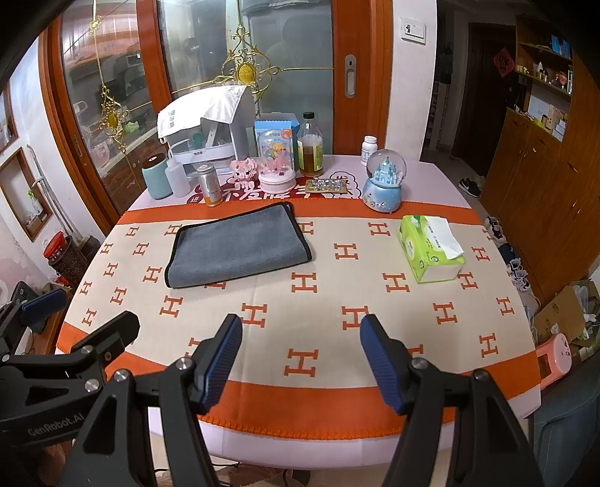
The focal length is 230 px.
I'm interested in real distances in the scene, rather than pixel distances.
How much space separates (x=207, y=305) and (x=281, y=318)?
144 millimetres

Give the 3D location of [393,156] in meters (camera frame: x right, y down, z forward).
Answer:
(0.214, -0.233, 0.464)

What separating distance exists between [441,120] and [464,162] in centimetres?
72.6

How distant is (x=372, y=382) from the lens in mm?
296

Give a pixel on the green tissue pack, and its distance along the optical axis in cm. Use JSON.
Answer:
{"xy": [431, 248], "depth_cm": 38.0}

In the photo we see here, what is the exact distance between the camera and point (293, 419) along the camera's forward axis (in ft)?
0.88

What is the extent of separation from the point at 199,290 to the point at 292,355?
0.736ft

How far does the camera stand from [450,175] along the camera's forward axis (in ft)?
7.17

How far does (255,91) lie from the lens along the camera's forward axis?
637 mm

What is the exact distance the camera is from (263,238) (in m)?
0.48

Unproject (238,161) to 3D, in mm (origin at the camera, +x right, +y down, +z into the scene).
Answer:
(-180, -279, 610)

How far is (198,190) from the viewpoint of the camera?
2.215 ft

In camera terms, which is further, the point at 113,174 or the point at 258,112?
the point at 113,174

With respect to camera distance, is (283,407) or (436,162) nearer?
(283,407)

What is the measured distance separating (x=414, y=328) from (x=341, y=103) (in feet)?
2.40

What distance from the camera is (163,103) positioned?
0.61 metres

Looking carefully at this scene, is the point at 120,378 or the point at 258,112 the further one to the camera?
the point at 258,112

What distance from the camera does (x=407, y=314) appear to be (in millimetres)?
366
